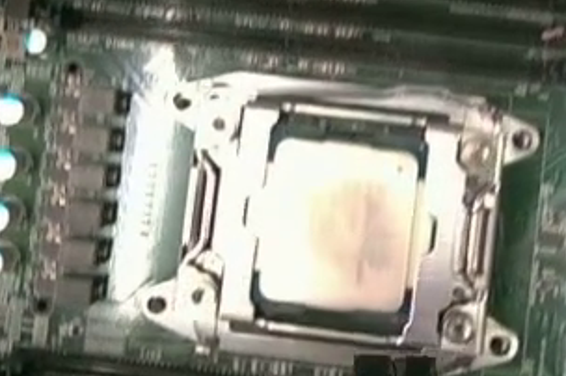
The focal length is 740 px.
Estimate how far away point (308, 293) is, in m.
0.194
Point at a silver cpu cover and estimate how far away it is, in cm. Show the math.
Position in the image: (343, 200)
Endpoints: (187, 208), (493, 237)
Size in pixels = √((493 − 187)² + (237 − 208)²) = 307 px
Real size ≈ 8.2 cm
Distance from the camera = focal length × real size ÷ size in pixels = 740 × 8.2 ÷ 307 = 19.8 cm
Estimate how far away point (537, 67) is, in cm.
20.2
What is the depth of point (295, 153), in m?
0.196
